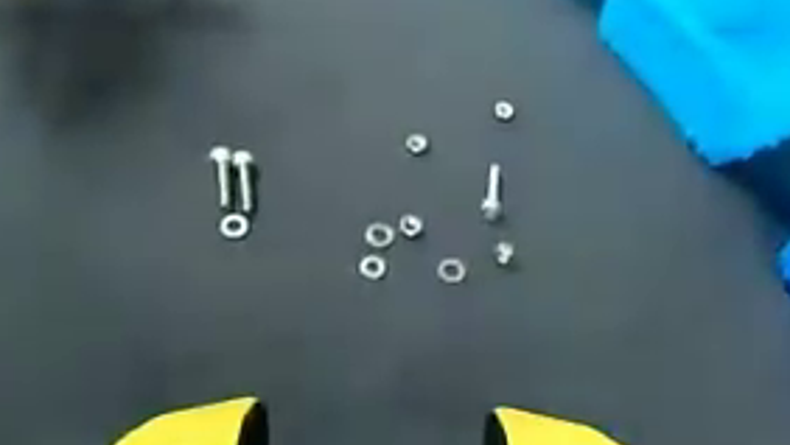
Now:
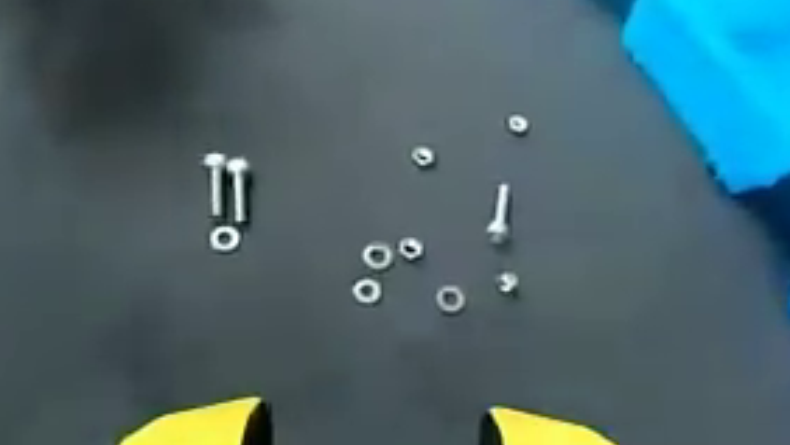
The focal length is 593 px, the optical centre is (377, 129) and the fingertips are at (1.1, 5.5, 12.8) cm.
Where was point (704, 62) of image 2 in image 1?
[679, 46]
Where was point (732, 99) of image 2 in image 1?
[708, 78]
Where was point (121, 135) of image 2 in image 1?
[125, 138]
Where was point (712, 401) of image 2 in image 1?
[707, 360]
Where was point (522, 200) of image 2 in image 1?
[512, 179]
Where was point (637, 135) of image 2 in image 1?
[618, 120]
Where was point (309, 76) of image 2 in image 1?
[301, 79]
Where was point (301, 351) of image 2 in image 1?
[310, 328]
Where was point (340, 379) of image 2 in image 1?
[346, 354]
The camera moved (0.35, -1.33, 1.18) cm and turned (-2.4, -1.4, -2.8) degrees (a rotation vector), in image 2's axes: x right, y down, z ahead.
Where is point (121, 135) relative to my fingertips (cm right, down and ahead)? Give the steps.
Match in image 1: (125, 138)
Lens distortion: large, but it has little effect on this depth
Without the rotation = (125, 138) rotated by (2.4, 1.4, 2.8) degrees = (142, 101)
Shift in y = 101 - 135 = -34 px
Pixels from centre = 101 - 129 = -28 px
Depth = (focal length * move down - pixels from centre * move ahead) / shift = (593 * (-1.33) - (-28) * 1.18) / (-34) = (-788.69 - (-33.04)) / (-34) = -755.65 / (-34) = 22.2 cm
Right of the camera ~ -10.3 cm
Down from the camera ~ 0.3 cm
From the fingertips = (right, down, depth) - fingertips = (-10.3, 0.3, 22.2) - (1.1, 5.5, 12.8) = (-11.4, -5.2, 9.4) cm
Between the fingers? no
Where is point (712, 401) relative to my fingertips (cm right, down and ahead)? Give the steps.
Match in image 1: (707, 360)
Lens distortion: too large to triangulate
Depth by eye ~ 16.8 cm
Right of the camera ~ 11.8 cm
Down from the camera ~ 9.6 cm
From the fingertips = (right, down, depth) - fingertips = (11.8, 9.6, 16.8) - (1.1, 5.5, 12.8) = (10.7, 4.1, 4.0) cm
Between the fingers? no
